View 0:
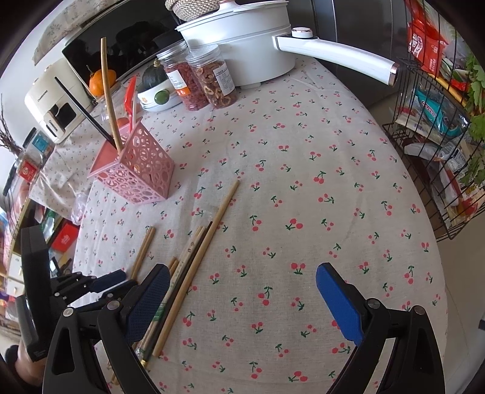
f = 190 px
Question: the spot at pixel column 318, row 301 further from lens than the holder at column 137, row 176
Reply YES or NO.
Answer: NO.

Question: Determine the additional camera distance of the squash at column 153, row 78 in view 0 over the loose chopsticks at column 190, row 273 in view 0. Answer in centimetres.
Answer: 11.2 centimeters more distance.

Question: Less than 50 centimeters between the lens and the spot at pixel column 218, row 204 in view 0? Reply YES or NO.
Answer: YES.

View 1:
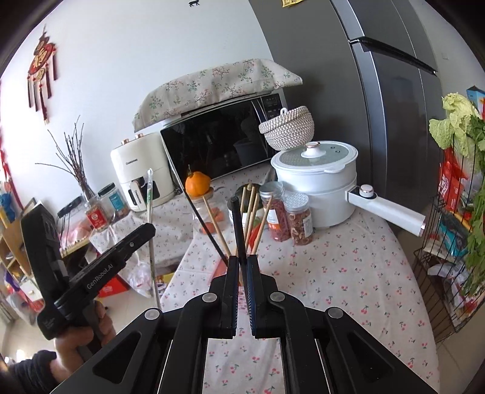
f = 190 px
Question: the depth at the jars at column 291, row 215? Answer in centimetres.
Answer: The jars at column 291, row 215 sits about 40.8 centimeters away.

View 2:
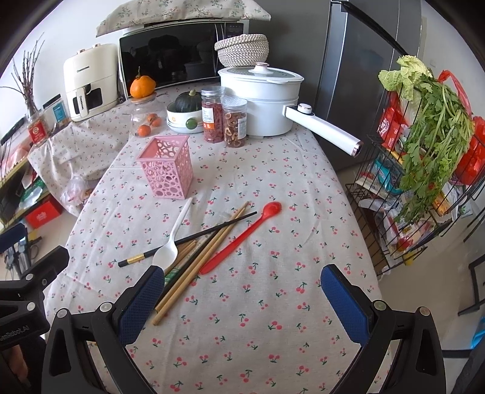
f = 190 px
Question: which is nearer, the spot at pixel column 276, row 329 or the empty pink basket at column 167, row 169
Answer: The spot at pixel column 276, row 329 is nearer the lens.

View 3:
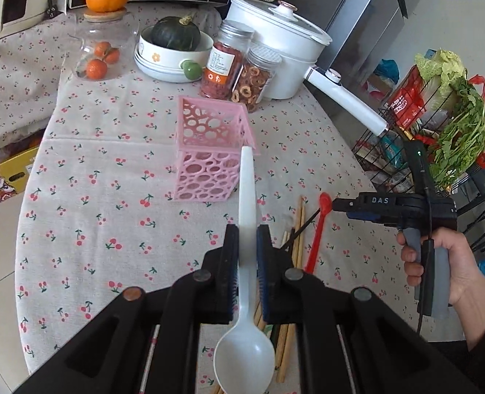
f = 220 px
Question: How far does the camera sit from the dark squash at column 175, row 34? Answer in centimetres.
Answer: Roughly 30.5 centimeters.

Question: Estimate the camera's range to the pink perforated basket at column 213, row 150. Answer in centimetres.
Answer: About 18.5 centimeters from the camera.

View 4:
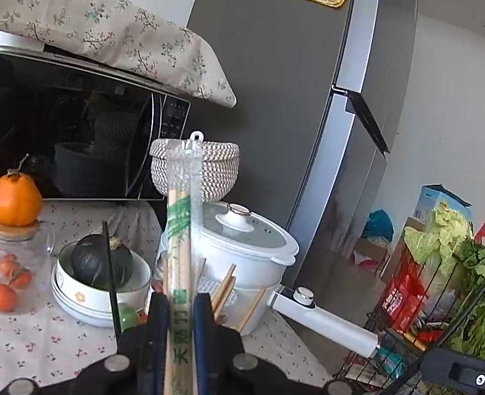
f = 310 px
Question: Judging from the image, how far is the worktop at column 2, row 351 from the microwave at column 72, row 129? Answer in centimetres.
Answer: They're about 38.1 centimeters apart.

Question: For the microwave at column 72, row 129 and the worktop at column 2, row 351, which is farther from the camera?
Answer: The microwave sits farther back.

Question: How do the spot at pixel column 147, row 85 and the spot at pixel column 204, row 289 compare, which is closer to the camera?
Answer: The spot at pixel column 204, row 289 is closest.

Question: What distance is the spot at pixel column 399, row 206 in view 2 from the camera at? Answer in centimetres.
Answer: About 33.1 centimeters.

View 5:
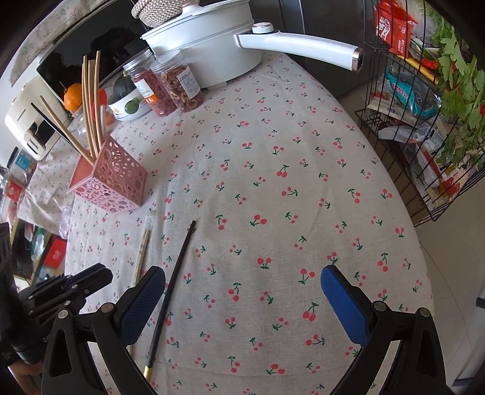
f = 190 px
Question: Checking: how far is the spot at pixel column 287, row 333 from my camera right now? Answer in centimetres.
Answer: Roughly 14.2 centimeters.

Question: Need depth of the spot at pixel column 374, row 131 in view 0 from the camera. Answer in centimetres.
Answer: That's 20.4 centimeters.

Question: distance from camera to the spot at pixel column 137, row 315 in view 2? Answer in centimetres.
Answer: Depth: 6.9 centimeters.

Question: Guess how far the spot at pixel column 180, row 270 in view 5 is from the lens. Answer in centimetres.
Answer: Somewhere near 19.3 centimeters.

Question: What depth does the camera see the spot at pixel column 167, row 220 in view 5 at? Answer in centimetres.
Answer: That's 22.3 centimeters.

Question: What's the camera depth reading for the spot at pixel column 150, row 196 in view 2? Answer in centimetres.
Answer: The spot at pixel column 150, row 196 in view 2 sits about 34.5 centimeters away.

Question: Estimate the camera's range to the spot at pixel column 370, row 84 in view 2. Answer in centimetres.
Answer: 49.9 centimeters, roughly.

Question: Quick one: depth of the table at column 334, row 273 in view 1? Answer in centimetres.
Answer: 34.7 centimeters or so.

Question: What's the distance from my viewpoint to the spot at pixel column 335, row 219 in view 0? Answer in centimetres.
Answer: The camera is 17.6 centimeters from the spot at pixel column 335, row 219 in view 0.

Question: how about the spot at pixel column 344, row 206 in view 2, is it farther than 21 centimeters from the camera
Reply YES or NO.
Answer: YES.

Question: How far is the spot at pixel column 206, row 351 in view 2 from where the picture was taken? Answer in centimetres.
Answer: It's about 17.9 centimeters away.

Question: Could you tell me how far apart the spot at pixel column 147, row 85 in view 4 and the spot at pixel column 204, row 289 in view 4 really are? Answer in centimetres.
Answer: Roughly 40.5 centimeters in a straight line.

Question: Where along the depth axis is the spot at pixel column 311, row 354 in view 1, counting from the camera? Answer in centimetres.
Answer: About 4.3 centimeters.

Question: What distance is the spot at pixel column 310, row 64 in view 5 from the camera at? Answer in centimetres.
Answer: Its depth is about 40.8 centimeters.

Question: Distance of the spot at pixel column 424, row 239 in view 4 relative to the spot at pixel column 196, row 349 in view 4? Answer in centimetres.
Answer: roughly 50.5 centimeters

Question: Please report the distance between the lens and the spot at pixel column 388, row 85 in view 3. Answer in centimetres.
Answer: It's 189.6 centimeters away.

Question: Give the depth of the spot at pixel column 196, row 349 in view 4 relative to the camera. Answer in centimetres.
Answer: It's roughly 8.4 centimeters from the lens.

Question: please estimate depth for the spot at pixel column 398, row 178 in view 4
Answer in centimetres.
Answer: Around 253.4 centimeters.

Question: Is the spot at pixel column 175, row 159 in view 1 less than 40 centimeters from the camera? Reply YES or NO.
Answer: NO.

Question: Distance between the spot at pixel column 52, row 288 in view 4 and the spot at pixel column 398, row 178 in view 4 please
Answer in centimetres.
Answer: Just about 275.2 centimeters.

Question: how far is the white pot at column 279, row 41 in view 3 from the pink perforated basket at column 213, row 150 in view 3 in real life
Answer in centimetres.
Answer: roughly 27.9 centimeters

